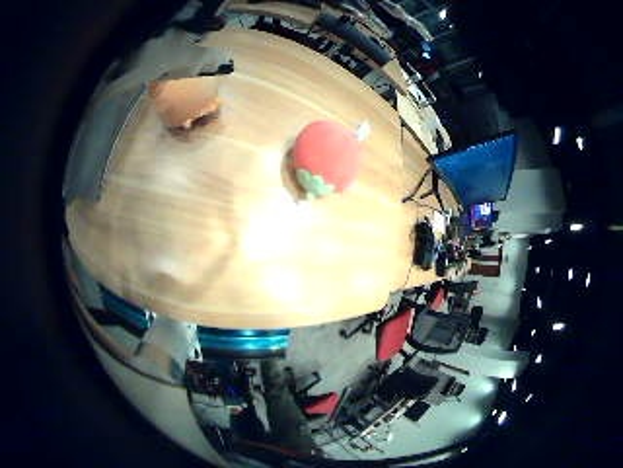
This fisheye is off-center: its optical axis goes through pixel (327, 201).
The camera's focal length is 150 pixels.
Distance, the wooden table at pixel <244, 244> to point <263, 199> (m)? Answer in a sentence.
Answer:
That's roughly 0.080 m.
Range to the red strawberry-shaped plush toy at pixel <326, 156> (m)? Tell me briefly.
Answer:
Close to 0.207 m.
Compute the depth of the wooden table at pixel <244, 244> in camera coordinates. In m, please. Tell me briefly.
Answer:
About 0.216 m.
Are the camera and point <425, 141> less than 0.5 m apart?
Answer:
no
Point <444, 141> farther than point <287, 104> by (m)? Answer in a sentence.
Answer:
My estimate is 0.765 m.
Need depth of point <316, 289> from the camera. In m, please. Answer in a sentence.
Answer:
It's 0.279 m away.
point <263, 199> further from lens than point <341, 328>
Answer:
no
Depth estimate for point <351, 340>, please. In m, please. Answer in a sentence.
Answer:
The camera is 1.197 m from point <351, 340>.
